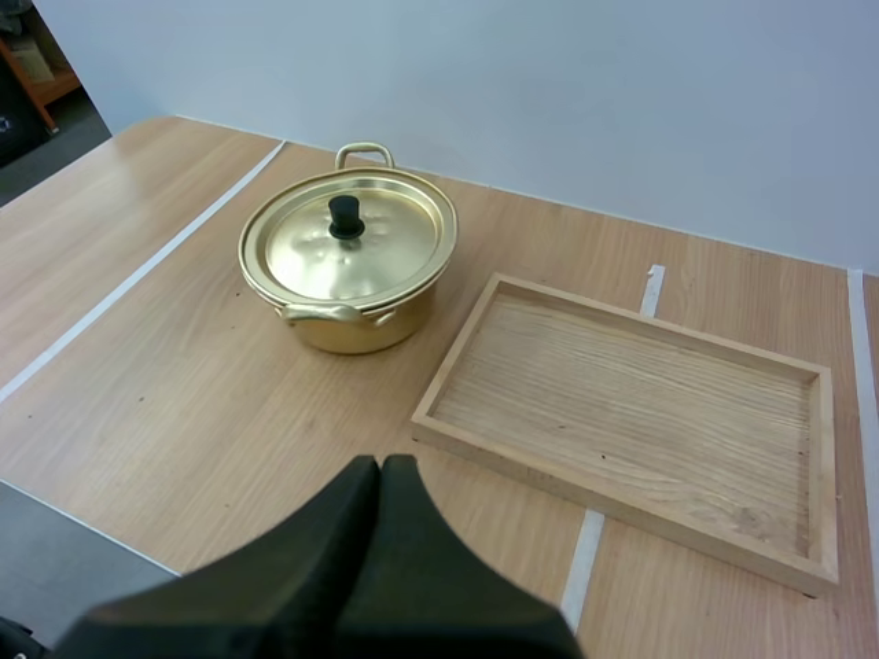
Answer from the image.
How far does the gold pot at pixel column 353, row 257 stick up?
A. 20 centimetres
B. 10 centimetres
B
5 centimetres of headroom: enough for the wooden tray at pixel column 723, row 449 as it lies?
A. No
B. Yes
B
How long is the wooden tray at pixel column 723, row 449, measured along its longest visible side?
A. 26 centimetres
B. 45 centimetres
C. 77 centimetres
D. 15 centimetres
A
